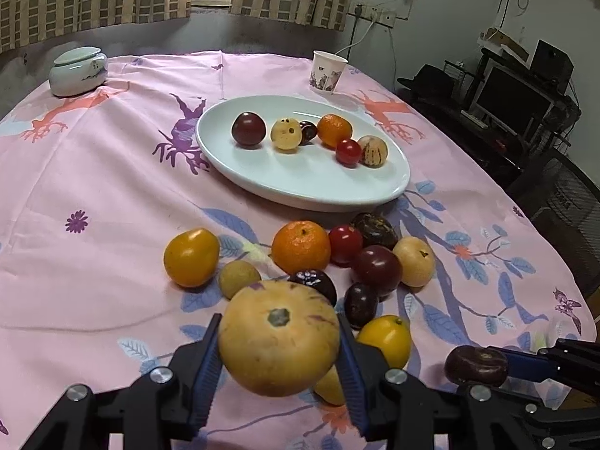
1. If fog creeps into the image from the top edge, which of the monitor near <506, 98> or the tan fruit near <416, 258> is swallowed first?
the monitor
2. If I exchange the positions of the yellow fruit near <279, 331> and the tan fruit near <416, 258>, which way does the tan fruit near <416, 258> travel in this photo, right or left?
left
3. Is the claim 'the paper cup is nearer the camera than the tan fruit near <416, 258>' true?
no
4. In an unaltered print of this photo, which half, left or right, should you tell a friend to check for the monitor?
right
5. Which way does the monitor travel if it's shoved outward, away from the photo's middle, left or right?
right
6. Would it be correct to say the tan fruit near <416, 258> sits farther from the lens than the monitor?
no
